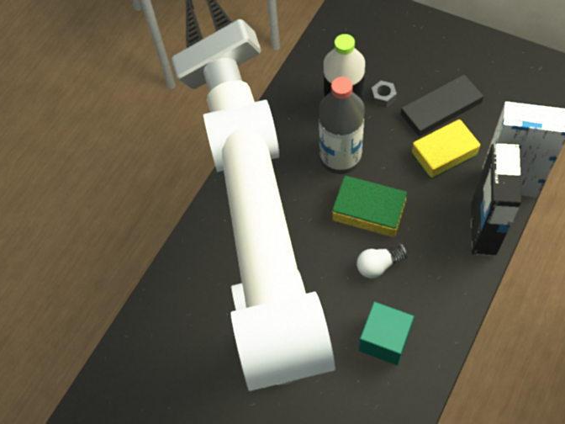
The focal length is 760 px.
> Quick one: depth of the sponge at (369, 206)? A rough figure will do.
1199 mm
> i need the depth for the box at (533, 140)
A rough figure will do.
1095 mm
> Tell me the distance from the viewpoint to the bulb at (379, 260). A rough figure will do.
1150 mm
